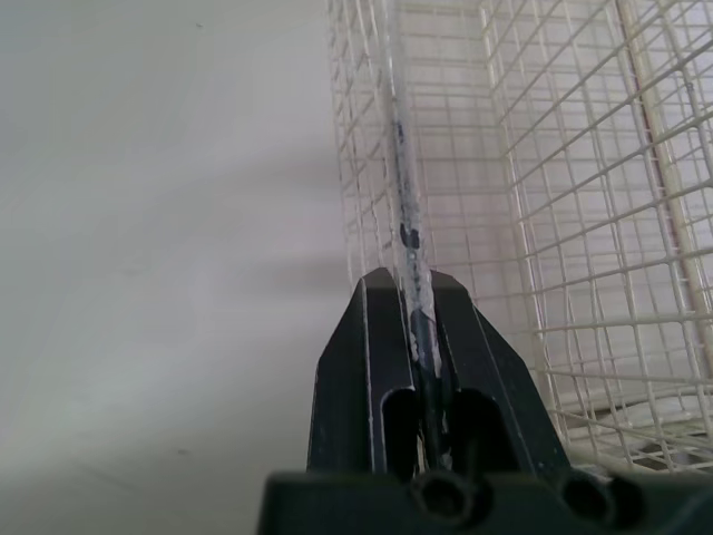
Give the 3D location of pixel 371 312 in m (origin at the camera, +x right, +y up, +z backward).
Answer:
(0.003, -0.008, -0.073)

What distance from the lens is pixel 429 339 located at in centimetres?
6.9

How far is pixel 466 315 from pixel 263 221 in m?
0.139

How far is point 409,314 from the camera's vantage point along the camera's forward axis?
0.232 ft

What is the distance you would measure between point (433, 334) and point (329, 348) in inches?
0.66

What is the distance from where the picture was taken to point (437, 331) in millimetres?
70

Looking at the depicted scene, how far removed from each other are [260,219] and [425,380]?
5.70 inches

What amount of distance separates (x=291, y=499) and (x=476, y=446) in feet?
0.094

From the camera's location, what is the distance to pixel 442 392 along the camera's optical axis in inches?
2.58

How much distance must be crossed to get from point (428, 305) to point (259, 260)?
132 mm

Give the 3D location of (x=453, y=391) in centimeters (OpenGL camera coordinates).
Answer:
(1.4, -1.8, -6.3)

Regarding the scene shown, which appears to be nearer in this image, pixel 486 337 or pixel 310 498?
pixel 310 498

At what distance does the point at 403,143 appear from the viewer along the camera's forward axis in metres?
0.073

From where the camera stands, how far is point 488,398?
0.200ft

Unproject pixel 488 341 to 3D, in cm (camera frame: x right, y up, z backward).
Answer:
(2.1, -1.2, -6.9)

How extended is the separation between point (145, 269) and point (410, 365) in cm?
15.6

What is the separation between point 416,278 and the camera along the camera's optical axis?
72 mm

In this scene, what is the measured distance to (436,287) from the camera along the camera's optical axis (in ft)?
0.255

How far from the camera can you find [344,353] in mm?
68
